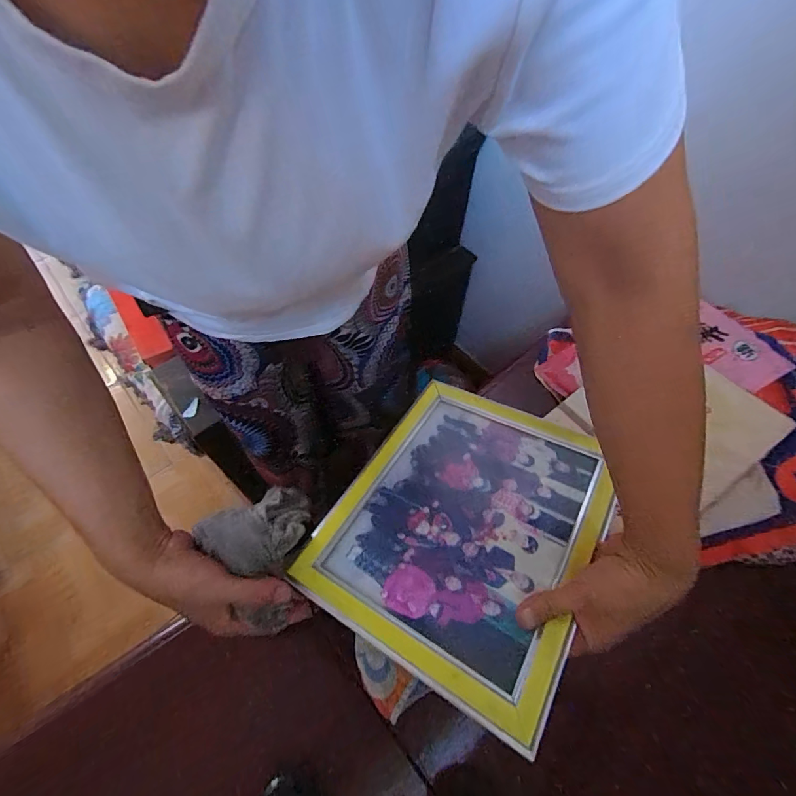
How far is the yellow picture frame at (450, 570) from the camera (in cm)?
41.6
